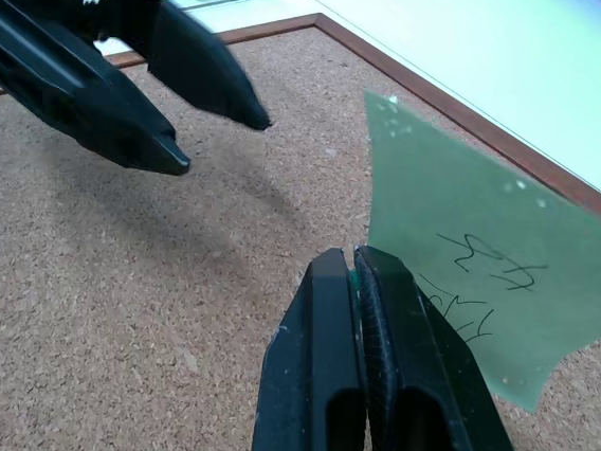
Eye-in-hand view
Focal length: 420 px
I want the one farther from the camera, the spot at (276, 179) or the green note near (473, 255). The spot at (276, 179)
Give me the depth of the spot at (575, 196). I need it in millimeters. A rough figure will do. About 200 millimeters
Give an estimate of the distance between the green note near (473, 255) and the spot at (276, 179). I need it in millimeters. A rough figure will do. About 133 millimeters
Taking 220 millimeters as the threshold, is the spot at (102, 256) beyond it from the camera? No
distance the spot at (55, 233) and the spot at (102, 256)
I need it in millimeters. A rough figure will do. About 26 millimeters
I'm wondering how far the spot at (575, 196) is from the spot at (33, 17). I need it in millimeters. A rough figure will do. About 231 millimeters
Say whether the spot at (33, 17) sits closer to the lens than the spot at (55, 233) does. Yes
I'd like the distance from the camera to the spot at (216, 442). I need it in millimeters. A rough figure will do. About 124 millimeters
